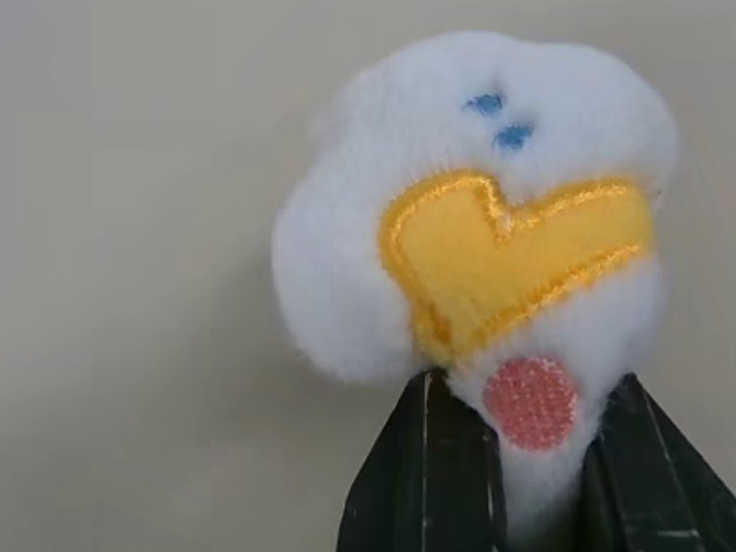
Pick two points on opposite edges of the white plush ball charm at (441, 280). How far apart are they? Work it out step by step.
True span: about 4.5 cm
Endpoints: (278, 219), (642, 356)
Apparent span = sqrt((642 - 278)^2 + (356 - 219)^2) = 389 px
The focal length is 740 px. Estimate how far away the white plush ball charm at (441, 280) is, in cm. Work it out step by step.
Distance from the camera = focal length * true span / apparent span = 740 * 4.5 / 389 = 8.6 cm
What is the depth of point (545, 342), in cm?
7.3
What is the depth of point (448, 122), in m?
0.086
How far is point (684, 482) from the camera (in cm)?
6.8
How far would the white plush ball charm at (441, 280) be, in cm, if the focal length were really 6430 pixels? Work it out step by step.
Distance from the camera = focal length * true span / apparent span = 6430 * 4.5 / 389 = 74.4 cm
